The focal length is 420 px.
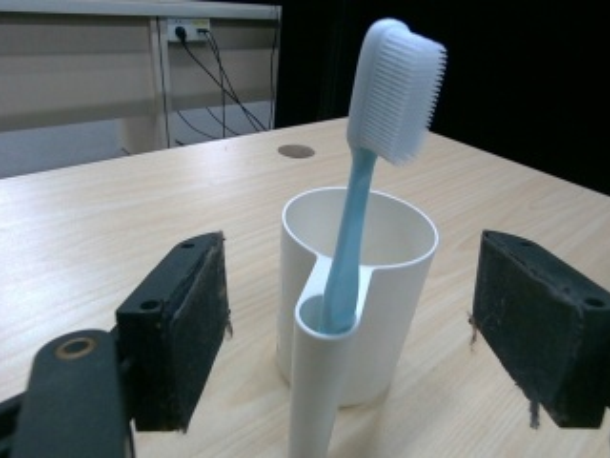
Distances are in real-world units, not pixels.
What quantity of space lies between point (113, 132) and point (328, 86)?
135.3 cm

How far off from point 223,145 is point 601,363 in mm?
511

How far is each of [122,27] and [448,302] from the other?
1.501 m

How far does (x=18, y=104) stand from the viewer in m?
1.326

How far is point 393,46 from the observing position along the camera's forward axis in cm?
8.4

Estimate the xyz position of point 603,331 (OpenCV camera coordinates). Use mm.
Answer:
(48, 16, 64)

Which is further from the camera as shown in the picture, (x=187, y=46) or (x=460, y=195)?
(x=187, y=46)

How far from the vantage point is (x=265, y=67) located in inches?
72.04

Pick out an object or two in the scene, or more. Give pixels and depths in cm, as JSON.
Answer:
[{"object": "toothbrush", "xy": [353, 222], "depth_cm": 11.4}, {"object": "white cup", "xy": [389, 310], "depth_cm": 18.2}]

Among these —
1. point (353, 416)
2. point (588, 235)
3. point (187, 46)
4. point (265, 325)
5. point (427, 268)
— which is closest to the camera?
point (427, 268)

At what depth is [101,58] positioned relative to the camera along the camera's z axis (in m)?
1.411

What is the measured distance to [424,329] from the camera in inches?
10.86

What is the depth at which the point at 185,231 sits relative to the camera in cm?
35.6

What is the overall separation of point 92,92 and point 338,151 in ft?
4.055

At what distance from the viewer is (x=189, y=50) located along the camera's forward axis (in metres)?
1.582

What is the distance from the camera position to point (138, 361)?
6.9 centimetres

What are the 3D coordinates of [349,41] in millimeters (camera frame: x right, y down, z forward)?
(151, -629, 1378)

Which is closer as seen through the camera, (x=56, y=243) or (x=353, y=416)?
(x=353, y=416)
